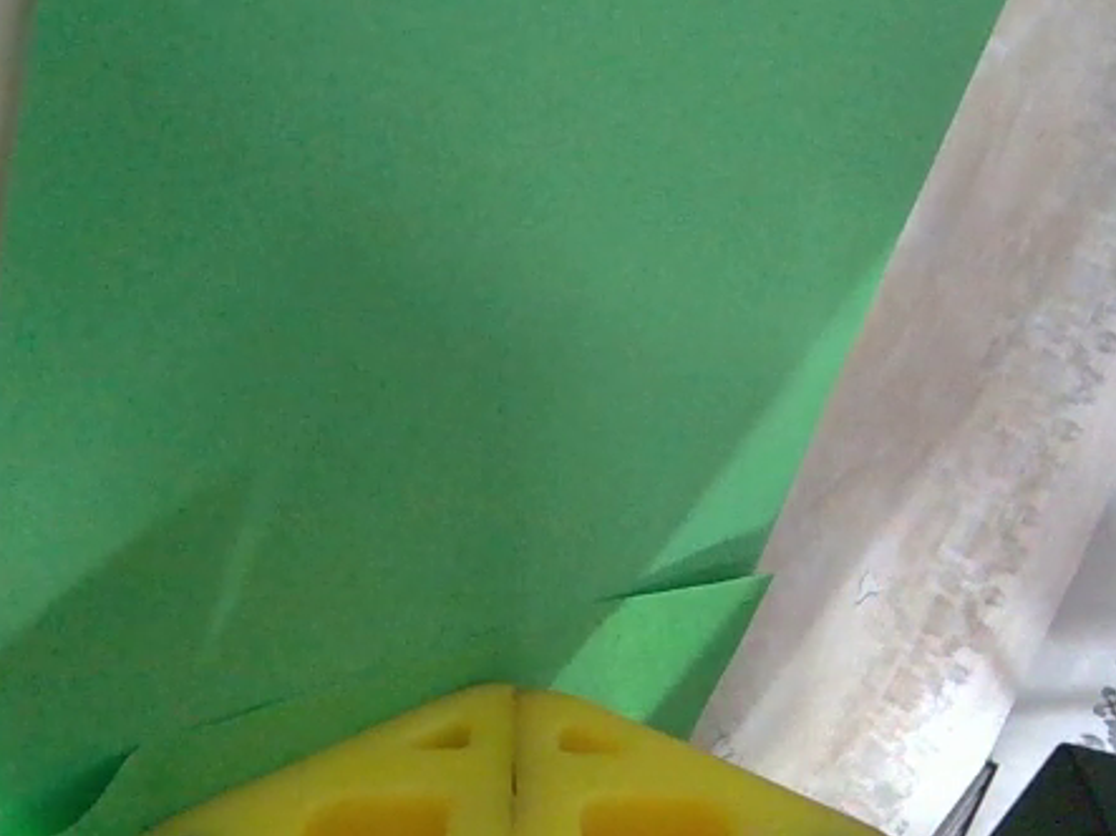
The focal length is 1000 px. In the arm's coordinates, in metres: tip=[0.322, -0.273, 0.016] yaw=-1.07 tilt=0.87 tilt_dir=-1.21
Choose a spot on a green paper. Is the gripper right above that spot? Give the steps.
Green paper: pixel (484, 119)
Spot straight below the gripper: (486, 723)
Offset right in the image ≈ 0.000 m
Offset up in the image ≈ 0.059 m
Image right, in the arm's axes = (cos(yaw), sin(yaw)) = (cos(-1.07), sin(-1.07)) = (0.480, -0.877)
Image up, in the arm's axes = (-sin(yaw), cos(yaw)) = (0.877, 0.480)
Move = offset right × image right + offset up × image up = 0.000 × (0.480, -0.877) + 0.059 × (0.877, 0.480) = (0.052, 0.028) m
New position = tip + move = (0.322, -0.273) + (0.052, 0.028) = (0.374, -0.245) m
Length of the move = √(0.052² + 0.028²) = 0.059 m
Lined up (within 0.02 m)? 0.059 ≥ 0.02, so no
